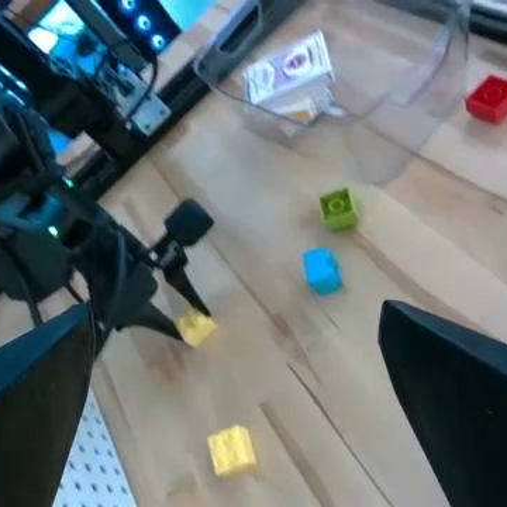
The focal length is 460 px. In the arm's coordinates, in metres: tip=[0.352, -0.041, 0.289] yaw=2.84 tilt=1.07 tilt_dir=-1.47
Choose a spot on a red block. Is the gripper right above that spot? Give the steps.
Red block: at (493, 99)
Where the gripper would land: (465, 472)
Error right in the image: about 0.107 m
Error up in the image: about 0.288 m
Image right, in the arm's axes = (cos(yaw), sin(yaw)) = (cos(2.84), sin(2.84)) = (-0.955, 0.297)
Image up, in the arm's axes = (-sin(yaw), cos(yaw)) = (-0.297, -0.955)
Move = error right * image right + error up * image up = 0.107 * (-0.955, 0.297) + 0.288 * (-0.297, -0.955) = (-0.188, -0.243) m
New position = tip + move = (0.352, -0.041) + (-0.188, -0.243) = (0.164, -0.284) m
Length of the move = sqrt((-0.188)^2 + (-0.243)^2) = 0.307 m
Lined up (within 0.02 m)? 0.307 >= 0.02, so no
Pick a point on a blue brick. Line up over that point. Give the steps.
Blue brick: at (321, 265)
Where the gripper would land: (465, 472)
Error right in the image: about -0.065 m
Error up in the image: about 0.168 m
Image right, in the arm's axes = (cos(yaw), sin(yaw)) = (cos(2.84), sin(2.84)) = (-0.955, 0.297)
Image up, in the arm's axes = (-sin(yaw), cos(yaw)) = (-0.297, -0.955)
Move = error right * image right + error up * image up = -0.065 * (-0.955, 0.297) + 0.168 * (-0.297, -0.955) = (0.012, -0.180) m
New position = tip + move = (0.352, -0.041) + (0.012, -0.180) = (0.364, -0.221) m
Length of the move = sqrt(0.012^2 + (-0.180)^2) = 0.180 m
Already lined up (within 0.02 m)? 0.180 >= 0.02, so no
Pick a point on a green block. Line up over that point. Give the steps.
Green block: at (337, 203)
Where the gripper would land: (465, 472)
Error right in the image: about -0.044 m
Error up in the image: about 0.237 m
Image right, in the arm's axes = (cos(yaw), sin(yaw)) = (cos(2.84), sin(2.84)) = (-0.955, 0.297)
Image up, in the arm's axes = (-sin(yaw), cos(yaw)) = (-0.297, -0.955)
Move = error right * image right + error up * image up = -0.044 * (-0.955, 0.297) + 0.237 * (-0.297, -0.955) = (-0.028, -0.239) m
New position = tip + move = (0.352, -0.041) + (-0.028, -0.239) = (0.324, -0.280) m
Length of the move = sqrt((-0.028)^2 + (-0.239)^2) = 0.241 m
Already lined up (within 0.02 m)? 0.241 >= 0.02, so no
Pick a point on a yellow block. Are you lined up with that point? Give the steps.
Yellow block: at (233, 457)
Where the gripper would land: (465, 472)
Error right in the image: about -0.168 m
Error up in the image: about 0.020 m
Image right, in the arm's axes = (cos(yaw), sin(yaw)) = (cos(2.84), sin(2.84)) = (-0.955, 0.297)
Image up, in the arm's axes = (-sin(yaw), cos(yaw)) = (-0.297, -0.955)
Move = error right * image right + error up * image up = -0.168 * (-0.955, 0.297) + 0.020 * (-0.297, -0.955) = (0.154, -0.069) m
New position = tip + move = (0.352, -0.041) + (0.154, -0.069) = (0.506, -0.110) m
Length of the move = sqrt(0.154^2 + (-0.069)^2) = 0.169 m
Lined up (within 0.02 m)? 0.169 >= 0.02, so no
